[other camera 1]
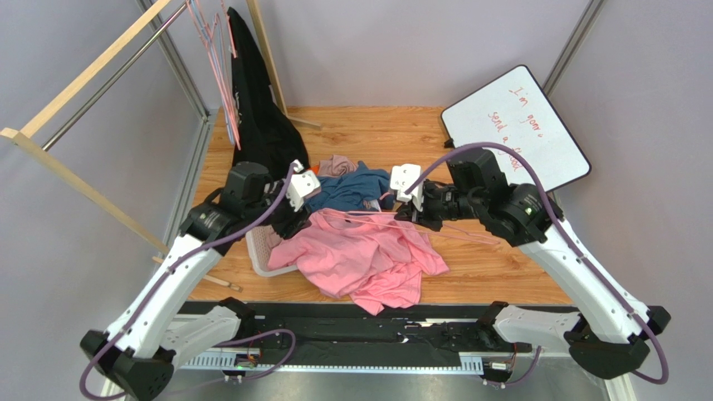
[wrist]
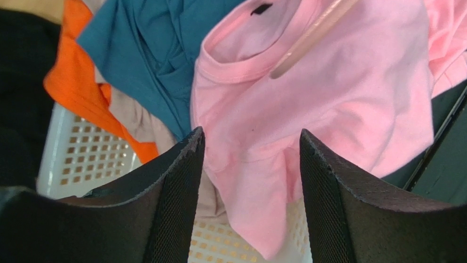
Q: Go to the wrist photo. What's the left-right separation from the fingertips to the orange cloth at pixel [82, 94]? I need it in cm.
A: Just about 16.1 cm to the left.
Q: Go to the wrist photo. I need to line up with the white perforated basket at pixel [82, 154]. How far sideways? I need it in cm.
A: Should be 17.4 cm to the left.
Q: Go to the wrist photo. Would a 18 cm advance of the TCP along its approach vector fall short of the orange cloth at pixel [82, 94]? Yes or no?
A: no
